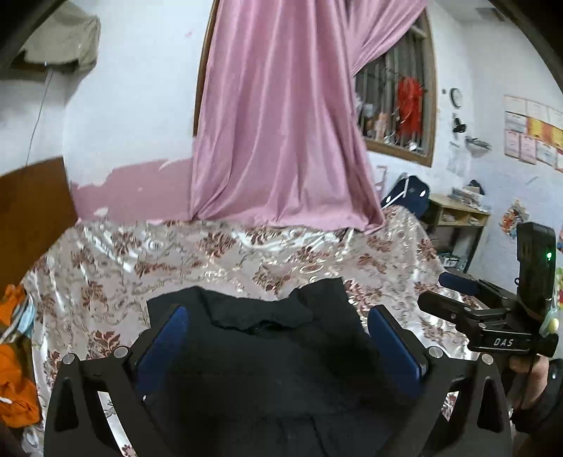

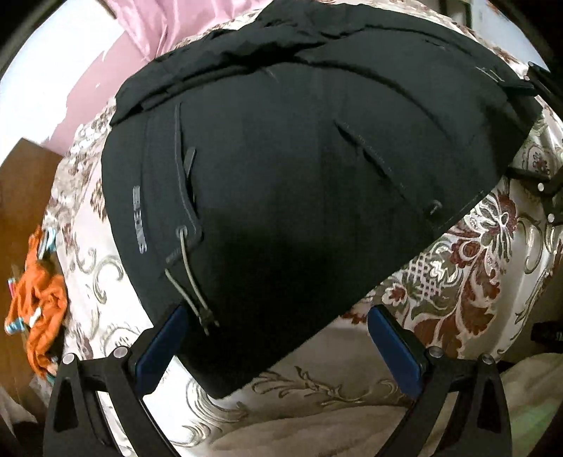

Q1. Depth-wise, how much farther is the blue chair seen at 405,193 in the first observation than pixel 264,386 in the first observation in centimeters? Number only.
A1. 96.9

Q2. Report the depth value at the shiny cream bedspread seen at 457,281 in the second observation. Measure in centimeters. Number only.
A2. 12.8

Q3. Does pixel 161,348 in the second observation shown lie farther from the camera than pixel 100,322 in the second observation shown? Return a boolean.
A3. False

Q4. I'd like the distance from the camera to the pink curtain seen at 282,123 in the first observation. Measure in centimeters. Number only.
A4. 100.9

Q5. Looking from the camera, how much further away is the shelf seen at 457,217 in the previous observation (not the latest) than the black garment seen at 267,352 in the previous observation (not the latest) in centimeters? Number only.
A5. 90.0

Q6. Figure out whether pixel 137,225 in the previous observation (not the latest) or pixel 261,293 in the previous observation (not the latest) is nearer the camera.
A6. pixel 261,293 in the previous observation (not the latest)

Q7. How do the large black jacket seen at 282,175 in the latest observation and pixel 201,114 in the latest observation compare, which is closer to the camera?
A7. large black jacket seen at 282,175 in the latest observation

